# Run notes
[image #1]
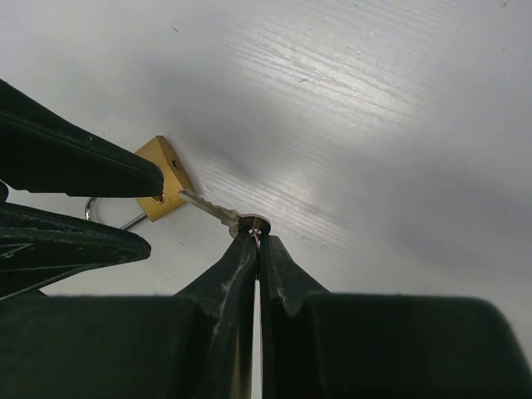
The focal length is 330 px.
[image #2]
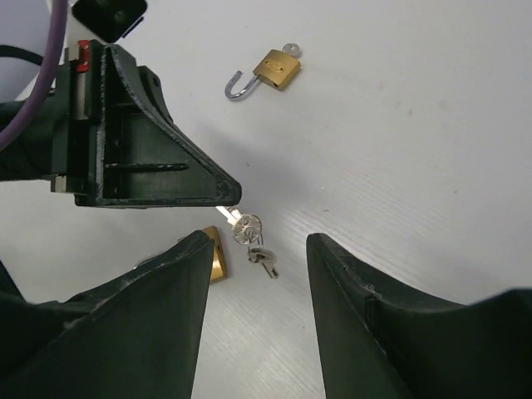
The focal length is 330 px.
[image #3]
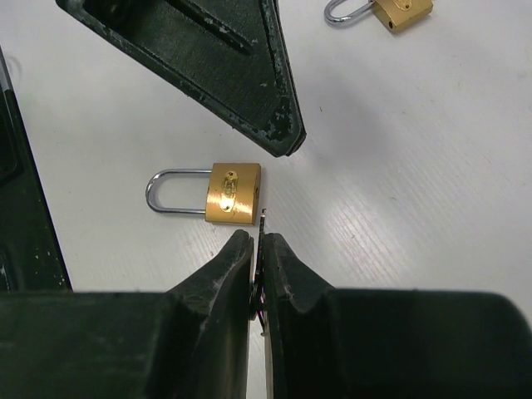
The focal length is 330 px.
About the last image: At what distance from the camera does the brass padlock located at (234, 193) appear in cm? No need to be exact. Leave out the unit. 29
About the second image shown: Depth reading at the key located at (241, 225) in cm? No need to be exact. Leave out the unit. 20
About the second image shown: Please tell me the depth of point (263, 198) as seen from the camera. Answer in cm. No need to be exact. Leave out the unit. 35
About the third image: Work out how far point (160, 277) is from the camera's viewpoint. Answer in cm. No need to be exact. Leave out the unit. 30
